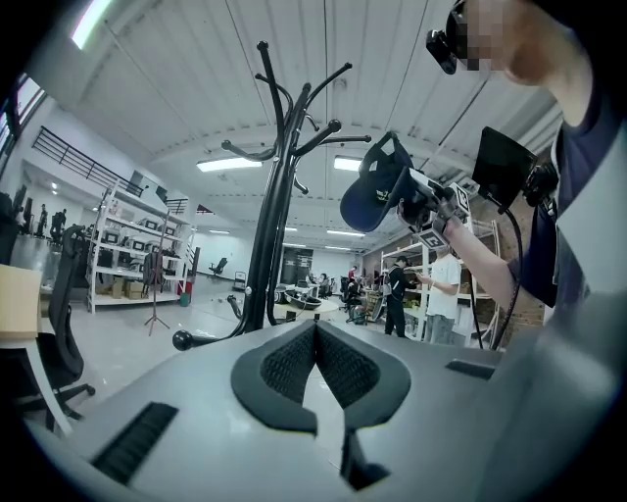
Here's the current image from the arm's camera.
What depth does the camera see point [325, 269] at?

4.72m or so.

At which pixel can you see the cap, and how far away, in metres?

[377, 191], 0.32m

